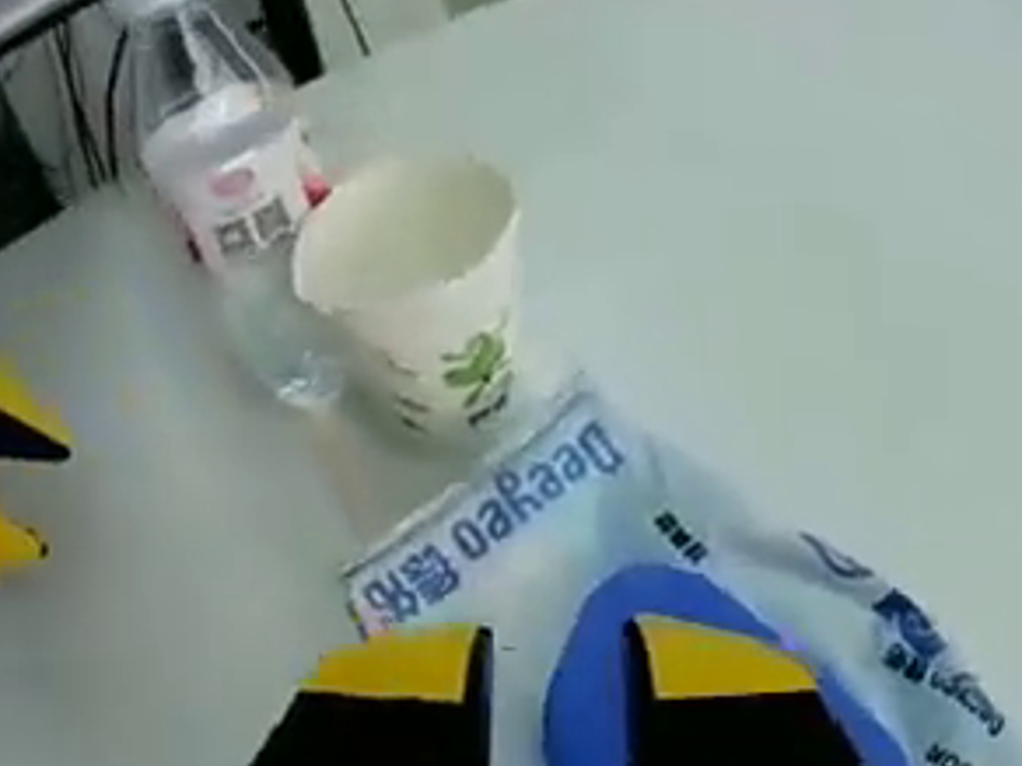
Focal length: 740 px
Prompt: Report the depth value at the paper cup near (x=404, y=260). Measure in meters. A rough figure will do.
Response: The distance from the camera to the paper cup near (x=404, y=260) is 0.24 meters.

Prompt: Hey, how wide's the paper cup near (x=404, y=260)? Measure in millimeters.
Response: The width across the paper cup near (x=404, y=260) works out to 62 millimeters.

